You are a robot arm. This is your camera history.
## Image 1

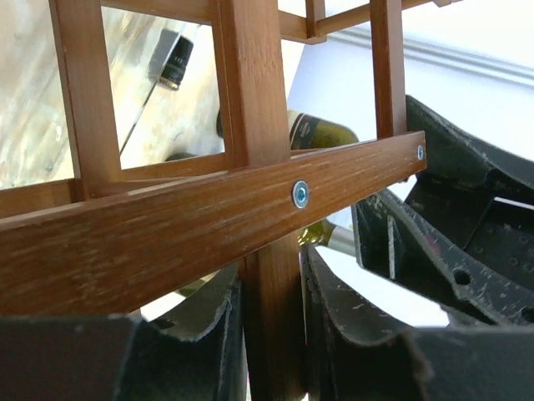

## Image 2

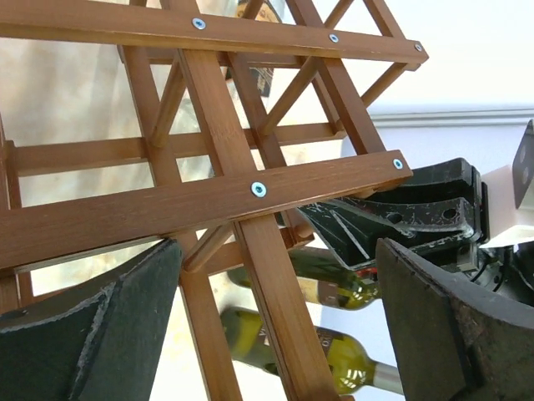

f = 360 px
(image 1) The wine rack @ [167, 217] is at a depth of 0.075 meters.
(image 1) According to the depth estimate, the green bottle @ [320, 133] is 0.506 meters from the camera.
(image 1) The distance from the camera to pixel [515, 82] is 0.783 meters.
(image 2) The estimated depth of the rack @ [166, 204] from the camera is 0.143 meters.
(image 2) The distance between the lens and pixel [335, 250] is 0.273 meters.
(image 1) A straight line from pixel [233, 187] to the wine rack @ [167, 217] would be 0.018 meters long.
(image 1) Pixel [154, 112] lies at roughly 0.403 meters from the camera.
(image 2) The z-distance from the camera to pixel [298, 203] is 0.177 meters.
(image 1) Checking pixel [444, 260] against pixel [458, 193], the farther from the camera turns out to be pixel [458, 193].
